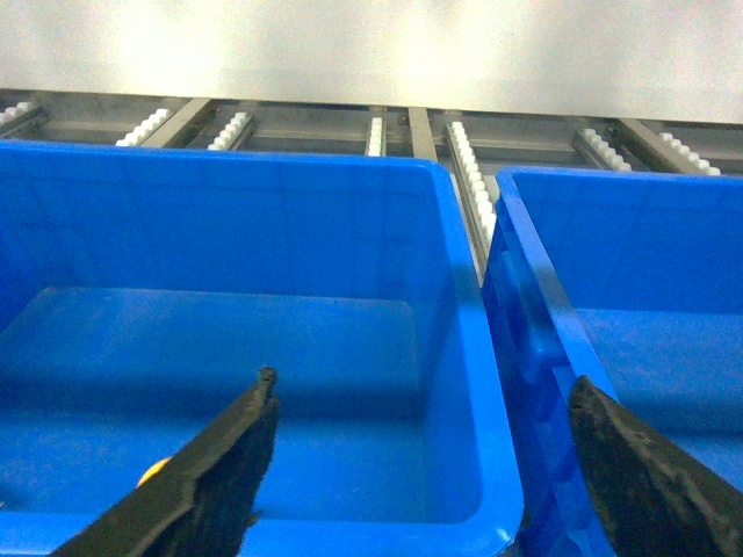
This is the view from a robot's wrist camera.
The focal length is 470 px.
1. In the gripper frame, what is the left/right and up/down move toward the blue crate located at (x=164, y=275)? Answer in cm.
It's 23.6 cm to the left and 15.6 cm down.
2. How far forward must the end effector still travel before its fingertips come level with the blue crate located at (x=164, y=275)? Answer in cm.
34.4 cm or so.
